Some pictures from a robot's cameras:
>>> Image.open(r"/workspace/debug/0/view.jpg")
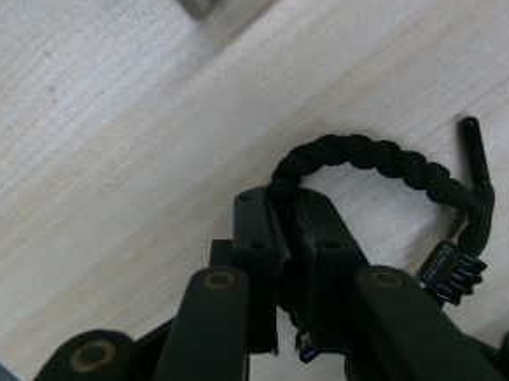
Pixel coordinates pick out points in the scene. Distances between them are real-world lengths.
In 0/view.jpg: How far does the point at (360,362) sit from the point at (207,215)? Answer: The direct distance between the point at (207,215) and the point at (360,362) works out to 2 inches.
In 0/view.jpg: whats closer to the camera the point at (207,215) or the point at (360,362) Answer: In the depth comparison of the point at (207,215) and the point at (360,362), the closer one is the point at (360,362).
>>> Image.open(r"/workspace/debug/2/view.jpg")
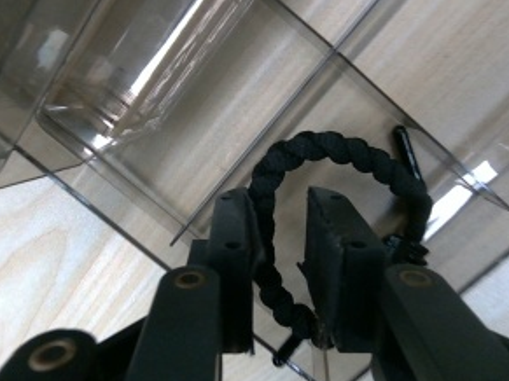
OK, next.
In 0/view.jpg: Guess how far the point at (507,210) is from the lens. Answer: The camera is separated from the point at (507,210) by 4 inches.
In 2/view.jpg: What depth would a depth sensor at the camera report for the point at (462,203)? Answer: Along the camera's viewing axis, the point at (462,203) is 5 inches out.
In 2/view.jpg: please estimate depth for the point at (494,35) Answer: The range from the camera to the point at (494,35) is 4 inches.
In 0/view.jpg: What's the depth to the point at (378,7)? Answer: Relative to the camera, the point at (378,7) sits at a depth of 4 inches.
